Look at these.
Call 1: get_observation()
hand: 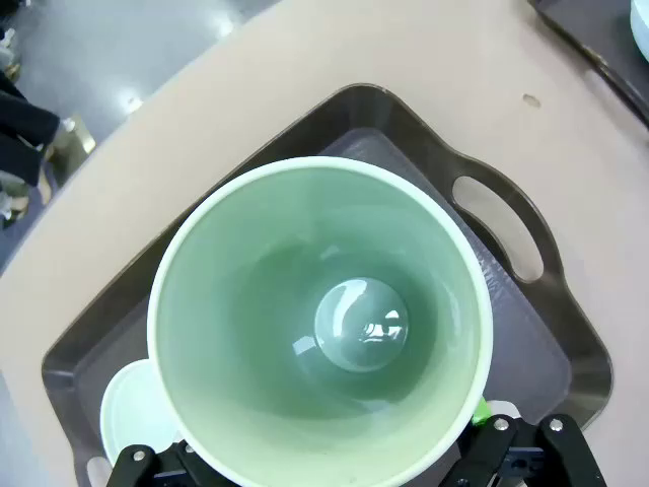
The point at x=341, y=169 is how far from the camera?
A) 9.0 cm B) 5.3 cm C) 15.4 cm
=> A
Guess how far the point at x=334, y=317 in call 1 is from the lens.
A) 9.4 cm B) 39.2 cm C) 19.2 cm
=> C
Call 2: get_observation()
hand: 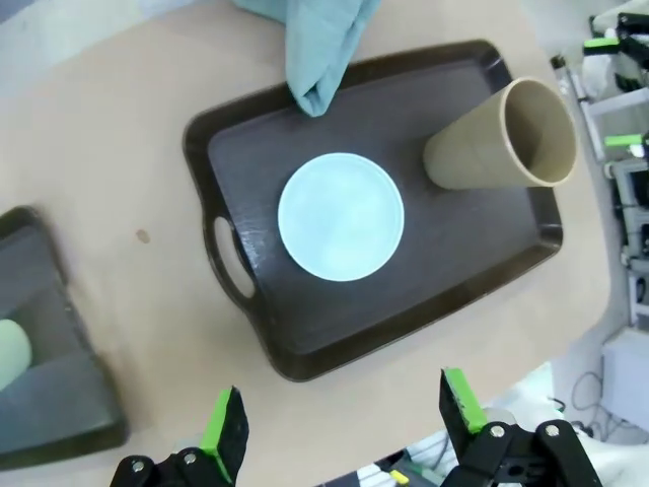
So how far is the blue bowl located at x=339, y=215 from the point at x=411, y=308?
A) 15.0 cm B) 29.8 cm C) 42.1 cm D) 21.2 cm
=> A
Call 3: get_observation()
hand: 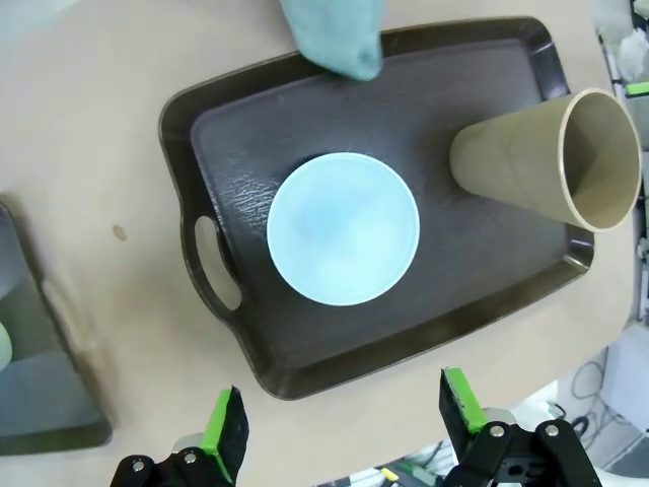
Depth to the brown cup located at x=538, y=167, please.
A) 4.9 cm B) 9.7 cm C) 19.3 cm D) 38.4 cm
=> C
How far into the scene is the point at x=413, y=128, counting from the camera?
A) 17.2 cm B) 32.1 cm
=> B
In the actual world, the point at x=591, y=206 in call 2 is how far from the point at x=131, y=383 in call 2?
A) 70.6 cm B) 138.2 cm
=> A
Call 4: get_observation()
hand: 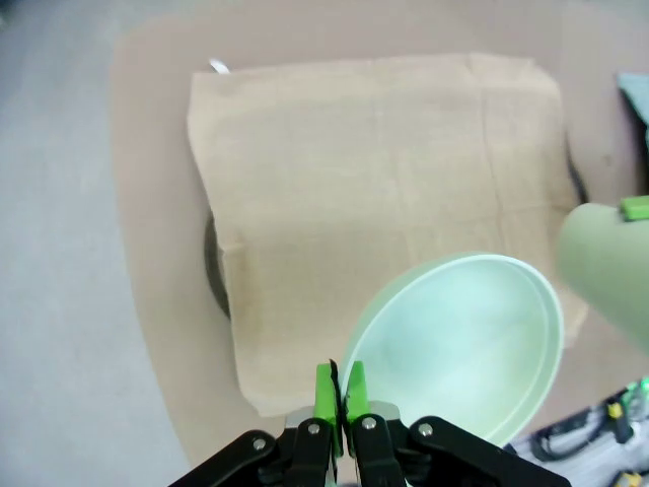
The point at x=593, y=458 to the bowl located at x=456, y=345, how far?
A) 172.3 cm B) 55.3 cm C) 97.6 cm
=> C
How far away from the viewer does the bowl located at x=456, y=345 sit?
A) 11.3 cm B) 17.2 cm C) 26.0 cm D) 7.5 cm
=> B
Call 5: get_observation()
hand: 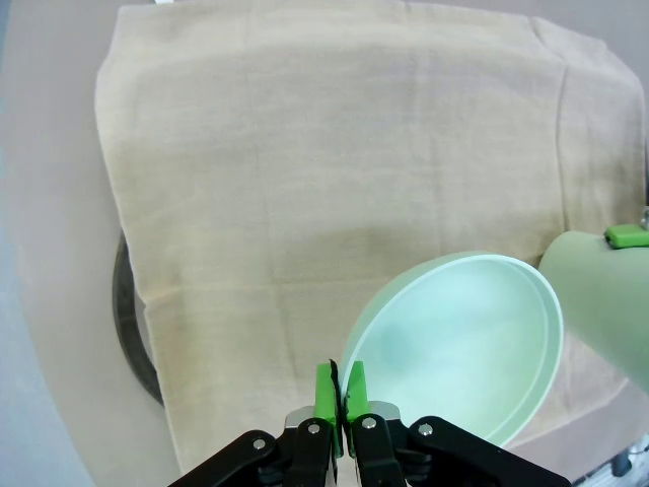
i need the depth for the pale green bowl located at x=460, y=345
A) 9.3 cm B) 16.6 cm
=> B
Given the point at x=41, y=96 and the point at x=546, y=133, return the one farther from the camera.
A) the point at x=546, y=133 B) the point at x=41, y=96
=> A
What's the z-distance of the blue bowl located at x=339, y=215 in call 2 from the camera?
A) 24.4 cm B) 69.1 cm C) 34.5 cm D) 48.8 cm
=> C
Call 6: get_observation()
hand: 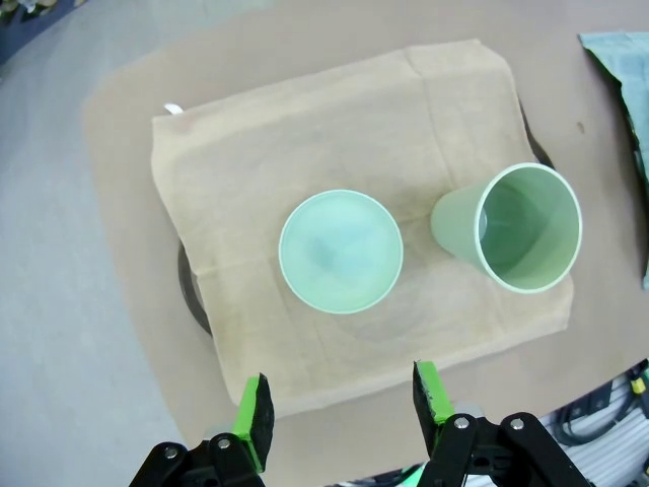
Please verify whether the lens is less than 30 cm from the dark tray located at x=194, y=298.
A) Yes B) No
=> B
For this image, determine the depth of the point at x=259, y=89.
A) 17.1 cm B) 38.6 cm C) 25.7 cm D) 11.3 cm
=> B
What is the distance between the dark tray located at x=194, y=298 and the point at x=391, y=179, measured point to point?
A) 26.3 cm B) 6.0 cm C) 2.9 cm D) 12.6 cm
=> A
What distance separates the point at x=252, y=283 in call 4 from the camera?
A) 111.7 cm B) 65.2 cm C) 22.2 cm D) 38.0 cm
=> D
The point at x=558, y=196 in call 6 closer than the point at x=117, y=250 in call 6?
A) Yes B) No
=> A
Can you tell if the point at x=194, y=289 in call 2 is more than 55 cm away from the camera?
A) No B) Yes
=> A
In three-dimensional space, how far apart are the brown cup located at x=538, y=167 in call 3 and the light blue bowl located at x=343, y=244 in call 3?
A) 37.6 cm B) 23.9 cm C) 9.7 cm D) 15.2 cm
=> D
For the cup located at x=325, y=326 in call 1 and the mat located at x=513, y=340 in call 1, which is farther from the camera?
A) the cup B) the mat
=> B
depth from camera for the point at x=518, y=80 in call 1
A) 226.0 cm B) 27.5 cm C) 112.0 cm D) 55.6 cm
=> B
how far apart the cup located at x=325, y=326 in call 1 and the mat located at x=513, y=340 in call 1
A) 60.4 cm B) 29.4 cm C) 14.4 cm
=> C
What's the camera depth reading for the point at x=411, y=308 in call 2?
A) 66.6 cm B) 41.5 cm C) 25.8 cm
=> B
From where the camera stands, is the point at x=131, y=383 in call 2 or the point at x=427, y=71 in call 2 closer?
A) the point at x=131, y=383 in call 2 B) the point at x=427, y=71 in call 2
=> A
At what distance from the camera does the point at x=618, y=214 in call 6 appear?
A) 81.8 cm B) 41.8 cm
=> B
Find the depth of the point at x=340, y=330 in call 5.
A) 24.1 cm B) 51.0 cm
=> A
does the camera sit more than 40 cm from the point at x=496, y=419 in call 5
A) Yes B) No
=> B
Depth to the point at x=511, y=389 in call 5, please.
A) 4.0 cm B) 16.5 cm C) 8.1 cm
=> B
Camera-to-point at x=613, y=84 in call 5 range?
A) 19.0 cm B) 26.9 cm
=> B
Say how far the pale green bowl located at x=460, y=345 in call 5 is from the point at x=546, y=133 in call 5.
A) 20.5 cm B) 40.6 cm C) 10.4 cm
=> A
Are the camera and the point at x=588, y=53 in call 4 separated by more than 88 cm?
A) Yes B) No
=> B
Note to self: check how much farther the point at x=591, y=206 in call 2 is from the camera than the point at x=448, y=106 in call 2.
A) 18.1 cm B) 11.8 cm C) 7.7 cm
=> C
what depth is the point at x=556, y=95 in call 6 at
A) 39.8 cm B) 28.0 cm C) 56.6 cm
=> A
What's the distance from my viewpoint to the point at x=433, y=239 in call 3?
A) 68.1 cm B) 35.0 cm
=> B
